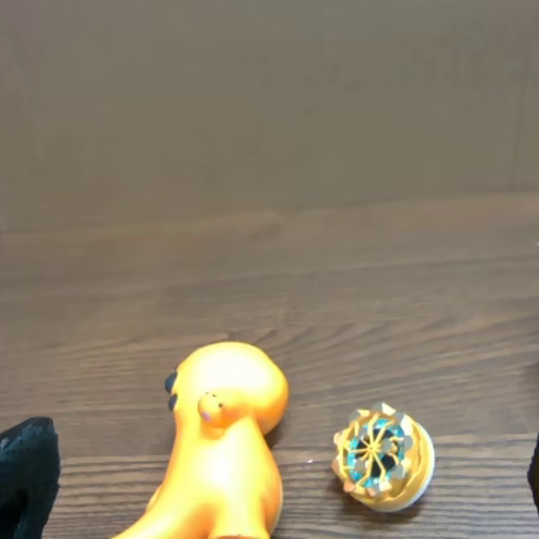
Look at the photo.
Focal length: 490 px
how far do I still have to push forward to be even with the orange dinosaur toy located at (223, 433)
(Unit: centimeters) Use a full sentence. In the gripper's forward direction, the gap from the tips to the orange dinosaur toy located at (223, 433) measures 10.1 centimeters.
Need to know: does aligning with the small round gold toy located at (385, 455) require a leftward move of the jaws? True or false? False
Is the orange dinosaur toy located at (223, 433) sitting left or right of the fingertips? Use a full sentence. Horizontally, the orange dinosaur toy located at (223, 433) is offset from the gripper to the left.
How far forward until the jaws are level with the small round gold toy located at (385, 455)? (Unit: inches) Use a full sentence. Ignoring sideways offset, the small round gold toy located at (385, 455) is ahead of the fingertips along the approach axis by 4.3 inches.
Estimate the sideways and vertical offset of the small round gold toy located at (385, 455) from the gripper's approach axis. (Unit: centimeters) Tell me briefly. Go 4.5 centimeters to the right and 12.2 centimeters down.
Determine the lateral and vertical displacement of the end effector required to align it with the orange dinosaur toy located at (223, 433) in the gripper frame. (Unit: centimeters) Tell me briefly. Go 3.5 centimeters to the left and 9.7 centimeters down.
